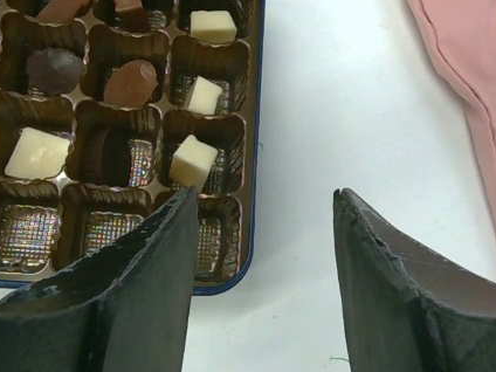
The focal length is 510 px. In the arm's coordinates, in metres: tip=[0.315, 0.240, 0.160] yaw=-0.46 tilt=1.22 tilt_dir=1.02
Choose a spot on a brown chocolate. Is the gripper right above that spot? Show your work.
Brown chocolate: pixel (129, 87)
Going straight down, the gripper lands at: (205, 251)
Error right in the image ≈ -0.049 m
Error up in the image ≈ 0.087 m
Image right, in the arm's axes = (cos(yaw), sin(yaw)) = (cos(-0.46), sin(-0.46)) = (0.896, -0.444)
Image up, in the arm's axes = (-sin(yaw), cos(yaw)) = (0.444, 0.896)
Move = error right × image right + error up × image up = -0.049 × (0.896, -0.444) + 0.087 × (0.444, 0.896) = (-0.005, 0.100) m
Goal = tip + move = (0.315, 0.240) + (-0.005, 0.100) = (0.310, 0.340) m
Length of the move = √((-0.005)² + 0.100²) = 0.100 m
Lined up (within 0.02 m)? 0.100 ≥ 0.02, so no
